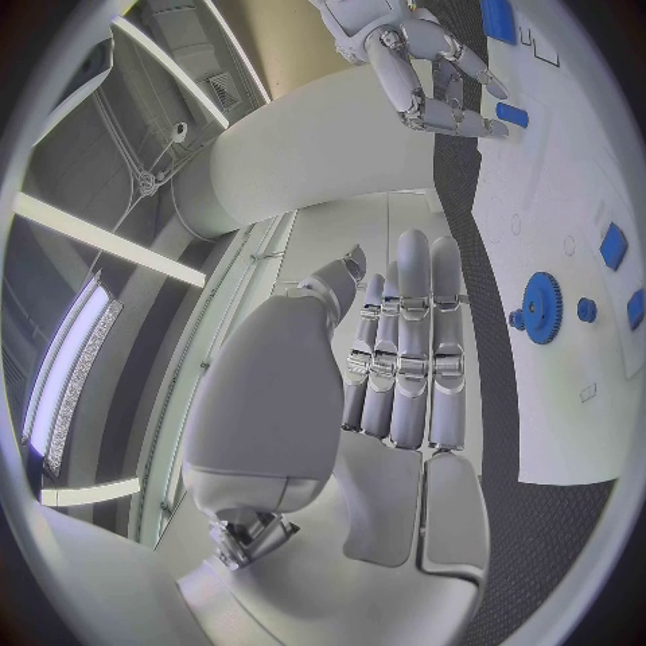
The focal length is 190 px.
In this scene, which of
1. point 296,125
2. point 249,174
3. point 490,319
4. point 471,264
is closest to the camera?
point 490,319

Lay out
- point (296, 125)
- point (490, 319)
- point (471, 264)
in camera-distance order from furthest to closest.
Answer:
point (296, 125) → point (471, 264) → point (490, 319)

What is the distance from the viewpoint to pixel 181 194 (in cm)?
123.9

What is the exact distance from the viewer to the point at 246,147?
94.2 cm

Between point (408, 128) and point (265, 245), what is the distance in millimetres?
1863

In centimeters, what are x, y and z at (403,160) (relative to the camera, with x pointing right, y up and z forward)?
(43.9, 75.0, 83.9)

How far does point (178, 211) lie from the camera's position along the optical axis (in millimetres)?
1310

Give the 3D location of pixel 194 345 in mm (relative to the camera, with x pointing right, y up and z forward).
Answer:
(-1109, -144, 1300)

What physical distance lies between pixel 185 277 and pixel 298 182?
98.2 cm

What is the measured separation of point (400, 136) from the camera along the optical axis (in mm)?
731

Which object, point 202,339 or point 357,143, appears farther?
point 202,339

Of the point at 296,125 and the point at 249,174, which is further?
the point at 249,174

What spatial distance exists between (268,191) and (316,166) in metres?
0.42

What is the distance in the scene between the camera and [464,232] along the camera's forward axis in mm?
352

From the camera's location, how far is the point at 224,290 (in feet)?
5.51

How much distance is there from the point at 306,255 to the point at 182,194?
131.3 cm

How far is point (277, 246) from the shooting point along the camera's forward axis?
6.666 ft

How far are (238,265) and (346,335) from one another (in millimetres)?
1542

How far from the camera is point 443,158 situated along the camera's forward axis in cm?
40.6

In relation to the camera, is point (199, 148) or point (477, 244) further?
point (199, 148)

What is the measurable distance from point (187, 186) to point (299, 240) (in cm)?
114.1

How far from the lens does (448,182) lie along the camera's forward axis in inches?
16.14

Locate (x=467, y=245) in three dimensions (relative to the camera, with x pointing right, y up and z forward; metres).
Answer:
(0.336, 0.149, 0.345)
